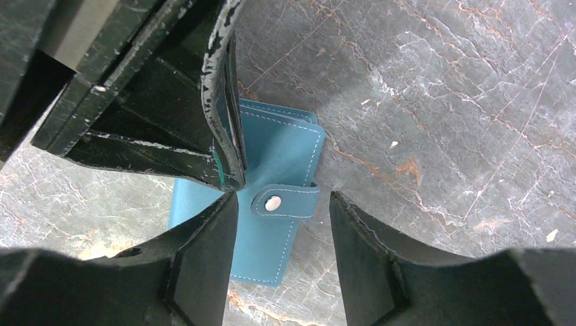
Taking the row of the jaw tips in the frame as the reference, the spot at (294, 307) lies below it.
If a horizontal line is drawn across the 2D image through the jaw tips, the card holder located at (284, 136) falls above it.
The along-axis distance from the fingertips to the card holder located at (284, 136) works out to 3.2 centimetres.
